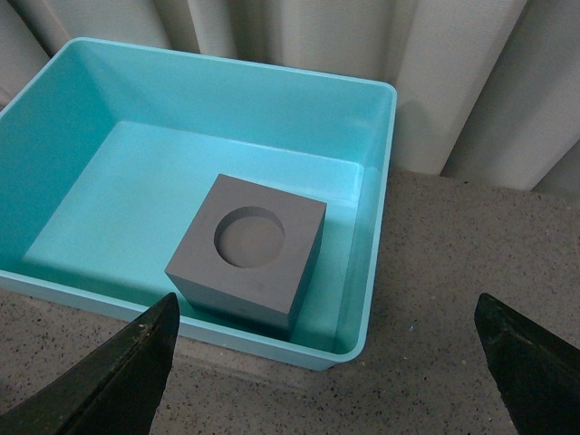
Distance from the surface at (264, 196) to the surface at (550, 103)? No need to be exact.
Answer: 10 in
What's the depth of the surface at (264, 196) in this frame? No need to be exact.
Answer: 11 in
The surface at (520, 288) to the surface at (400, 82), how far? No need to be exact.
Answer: 9 in
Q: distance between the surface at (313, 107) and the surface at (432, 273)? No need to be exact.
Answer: 8 in
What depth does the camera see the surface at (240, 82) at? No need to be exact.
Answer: 14 in
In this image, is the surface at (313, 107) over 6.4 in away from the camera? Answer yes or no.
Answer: Yes
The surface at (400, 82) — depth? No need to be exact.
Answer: 13 in
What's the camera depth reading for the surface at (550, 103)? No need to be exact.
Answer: 12 in
